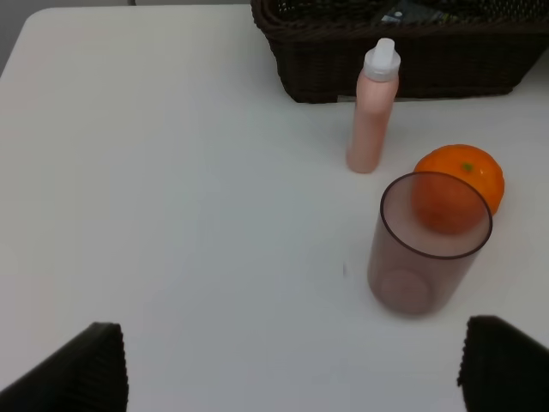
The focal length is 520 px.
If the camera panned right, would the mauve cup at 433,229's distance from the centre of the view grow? No
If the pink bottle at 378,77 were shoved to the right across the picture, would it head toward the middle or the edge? The edge
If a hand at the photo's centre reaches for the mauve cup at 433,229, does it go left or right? Right
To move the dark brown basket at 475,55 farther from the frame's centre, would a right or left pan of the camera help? Left
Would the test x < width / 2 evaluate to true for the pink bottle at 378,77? No
